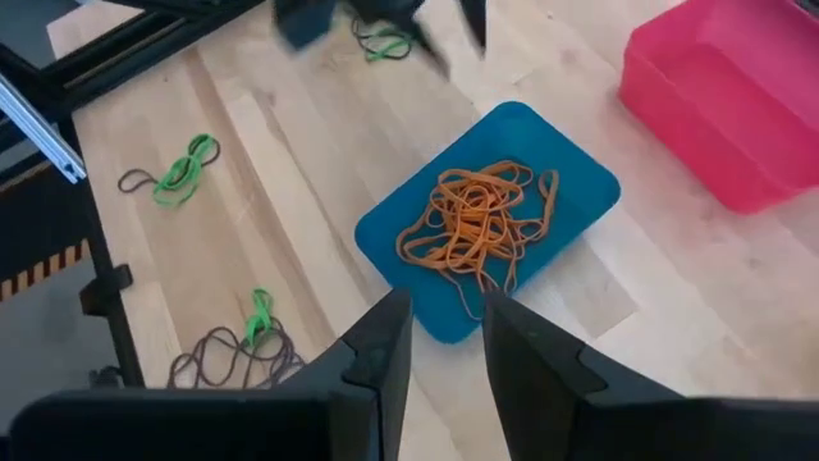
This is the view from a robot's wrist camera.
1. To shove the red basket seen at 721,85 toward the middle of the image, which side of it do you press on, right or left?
Right.
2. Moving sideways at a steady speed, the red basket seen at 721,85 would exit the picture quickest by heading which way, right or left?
Right.
